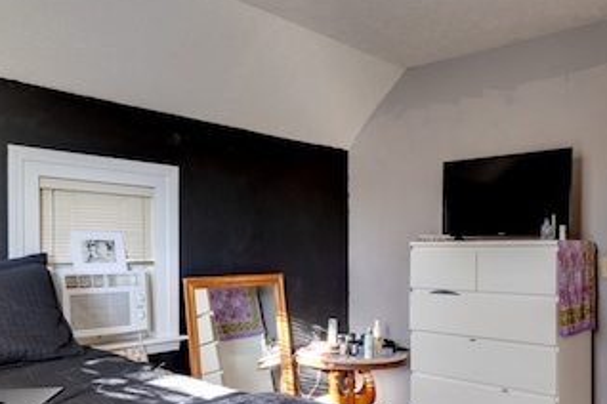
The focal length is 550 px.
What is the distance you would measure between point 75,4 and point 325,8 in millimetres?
1111

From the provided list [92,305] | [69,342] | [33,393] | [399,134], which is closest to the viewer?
[33,393]

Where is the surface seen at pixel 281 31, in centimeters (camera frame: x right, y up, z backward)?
(-10, 87, -300)

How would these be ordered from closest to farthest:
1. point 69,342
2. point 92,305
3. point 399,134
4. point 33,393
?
point 33,393, point 69,342, point 92,305, point 399,134

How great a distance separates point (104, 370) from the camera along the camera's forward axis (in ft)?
5.86

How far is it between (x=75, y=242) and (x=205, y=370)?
97 cm

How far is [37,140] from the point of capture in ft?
8.43

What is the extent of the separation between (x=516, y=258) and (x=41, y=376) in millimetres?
1988

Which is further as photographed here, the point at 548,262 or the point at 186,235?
the point at 186,235

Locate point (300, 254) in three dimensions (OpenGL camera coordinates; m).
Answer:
(-0.01, -0.36, -3.60)

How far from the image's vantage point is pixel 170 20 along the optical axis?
2660 mm

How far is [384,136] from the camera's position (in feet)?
12.3

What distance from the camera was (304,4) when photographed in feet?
9.09

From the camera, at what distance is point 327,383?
11.3 feet

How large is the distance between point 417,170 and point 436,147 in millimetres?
193

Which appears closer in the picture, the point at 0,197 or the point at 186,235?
the point at 0,197

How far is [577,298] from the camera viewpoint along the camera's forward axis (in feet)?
8.22

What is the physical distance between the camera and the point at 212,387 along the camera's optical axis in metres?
1.52

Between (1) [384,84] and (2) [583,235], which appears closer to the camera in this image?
(2) [583,235]

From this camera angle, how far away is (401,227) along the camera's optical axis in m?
3.60

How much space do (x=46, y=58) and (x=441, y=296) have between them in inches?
83.5

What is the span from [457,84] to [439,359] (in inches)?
66.2

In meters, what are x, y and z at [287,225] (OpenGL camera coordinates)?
(-0.09, -0.17, -3.54)
